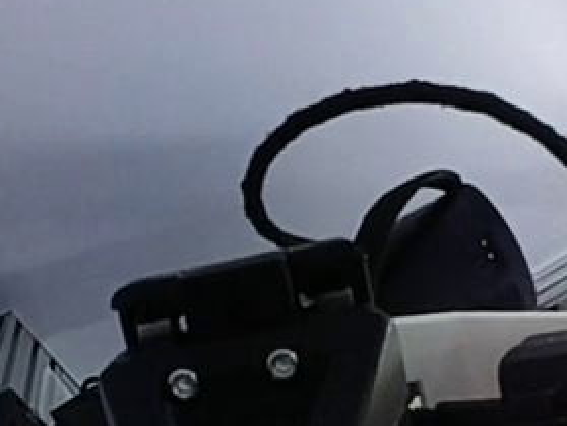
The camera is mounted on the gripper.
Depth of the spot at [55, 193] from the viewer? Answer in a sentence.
I'd say 62.7 centimetres.
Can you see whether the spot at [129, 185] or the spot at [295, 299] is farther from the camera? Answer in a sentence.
The more distant is the spot at [129, 185].
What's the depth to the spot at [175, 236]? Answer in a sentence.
It's roughly 67.0 centimetres from the lens.
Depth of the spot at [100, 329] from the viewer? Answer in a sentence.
The camera is 70.2 centimetres from the spot at [100, 329].
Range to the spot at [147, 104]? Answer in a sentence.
The depth is 61.3 centimetres.
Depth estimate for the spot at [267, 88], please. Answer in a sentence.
The depth is 63.1 centimetres.
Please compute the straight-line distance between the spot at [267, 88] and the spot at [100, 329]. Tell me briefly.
Around 30.3 centimetres.
